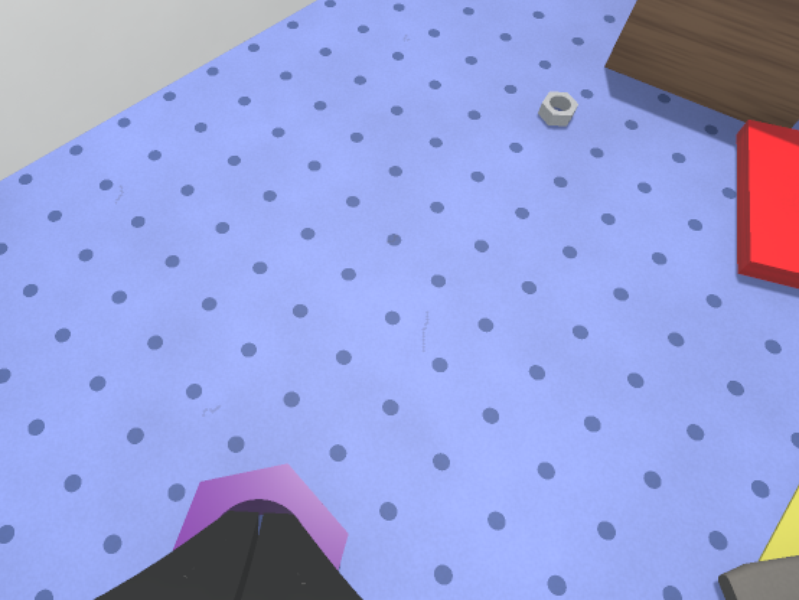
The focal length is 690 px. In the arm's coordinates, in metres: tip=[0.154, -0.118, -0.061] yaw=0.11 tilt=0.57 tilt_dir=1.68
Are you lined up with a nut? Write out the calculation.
Nut: at (266, 496)
Where the gripper would land: (265, 552)
Error right in the picture ~ 0.001 m
Error up in the picture ~ 0.009 m
Picture right, in the arm's axes = (cos(yaw), sin(yaw)) = (cos(0.11), sin(0.11)) = (0.994, 0.110)
Picture up, in the arm's axes = (-sin(yaw), cos(yaw)) = (-0.110, 0.994)
Move = error right * picture right + error up * picture up = 0.001 * (0.994, 0.110) + 0.009 * (-0.110, 0.994) = (0.000, 0.009) m
New position = tip + move = (0.154, -0.118) + (0.000, 0.009) = (0.154, -0.109) m
Distance to move = sqrt(0.000**2 + 0.009**2) = 0.009 m
Lined up (within 0.02 m)? 0.009 < 0.02, so yes
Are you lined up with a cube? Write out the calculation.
Cube: at (766, 5)
Where the gripper would land: (265, 552)
Error right in the picture ~ 0.127 m
Error up in the picture ~ 0.139 m
Picture right, in the arm's axes = (cos(yaw), sin(yaw)) = (cos(0.11), sin(0.11)) = (0.994, 0.110)
Picture up, in the arm's axes = (-sin(yaw), cos(yaw)) = (-0.110, 0.994)
Move = error right * picture right + error up * picture up = 0.127 * (0.994, 0.110) + 0.139 * (-0.110, 0.994) = (0.111, 0.152) m
New position = tip + move = (0.154, -0.118) + (0.111, 0.152) = (0.265, 0.034) m
Distance to move = sqrt(0.111**2 + 0.152**2) = 0.188 m
Lined up (within 0.02 m)? 0.188 >= 0.02, so no
